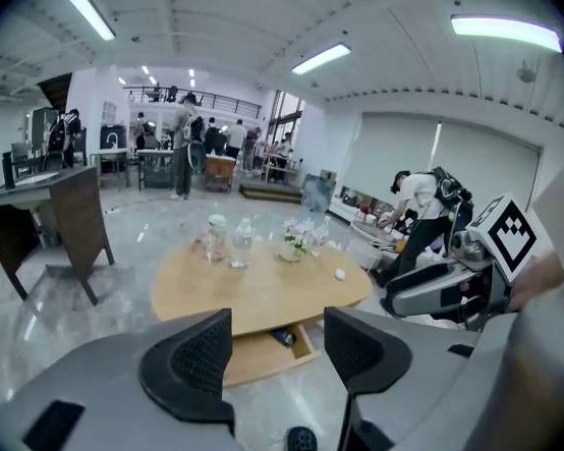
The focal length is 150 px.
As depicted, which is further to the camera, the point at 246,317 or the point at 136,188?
the point at 136,188

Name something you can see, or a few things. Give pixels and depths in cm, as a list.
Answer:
- drawer (264, 355): 39.5 cm

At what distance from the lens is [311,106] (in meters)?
4.011

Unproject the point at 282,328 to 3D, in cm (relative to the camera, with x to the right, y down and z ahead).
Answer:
(0.5, 36.6, 48.3)

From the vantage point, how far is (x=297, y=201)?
397.2 centimetres

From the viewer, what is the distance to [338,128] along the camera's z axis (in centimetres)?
341.9

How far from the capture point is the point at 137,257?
0.988 meters

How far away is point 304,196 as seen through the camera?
12.157 feet

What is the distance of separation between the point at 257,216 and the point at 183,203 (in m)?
1.252

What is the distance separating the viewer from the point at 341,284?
66.3 centimetres

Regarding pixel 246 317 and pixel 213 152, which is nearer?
pixel 246 317

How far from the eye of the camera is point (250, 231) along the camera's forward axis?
56.0 centimetres

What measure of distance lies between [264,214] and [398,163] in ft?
8.990

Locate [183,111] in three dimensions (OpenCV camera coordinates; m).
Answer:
(-1.409, -1.698, 1.739)

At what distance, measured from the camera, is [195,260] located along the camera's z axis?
1.895ft

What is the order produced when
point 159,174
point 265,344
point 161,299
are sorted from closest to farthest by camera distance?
point 161,299 < point 265,344 < point 159,174

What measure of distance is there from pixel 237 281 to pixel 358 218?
3.139m

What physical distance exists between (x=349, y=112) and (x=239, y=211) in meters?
3.436
